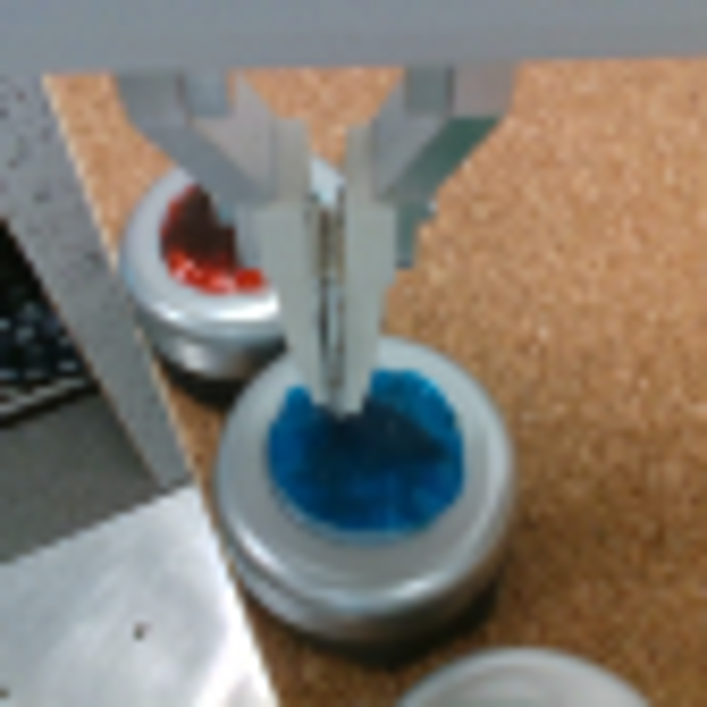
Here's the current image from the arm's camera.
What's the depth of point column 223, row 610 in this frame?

26.4in

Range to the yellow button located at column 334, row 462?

Yellow button not visible

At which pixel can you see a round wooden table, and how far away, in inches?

Not in the image

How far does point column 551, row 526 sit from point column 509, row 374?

1.8in

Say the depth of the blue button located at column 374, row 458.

7.3in

